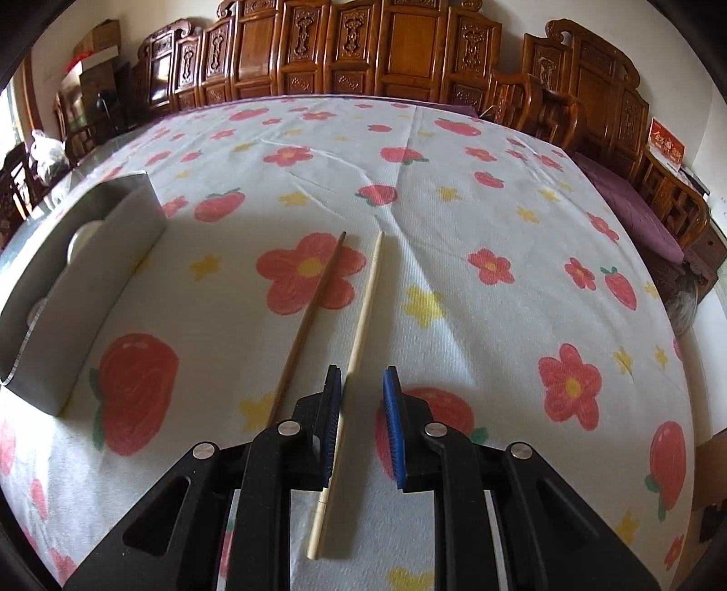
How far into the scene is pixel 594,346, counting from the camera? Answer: approx. 14cm
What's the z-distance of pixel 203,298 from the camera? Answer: approx. 16cm
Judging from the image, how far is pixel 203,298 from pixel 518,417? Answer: approx. 19cm
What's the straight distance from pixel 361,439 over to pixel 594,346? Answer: approx. 17cm
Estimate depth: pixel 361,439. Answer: approx. 11cm
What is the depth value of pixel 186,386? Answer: approx. 12cm
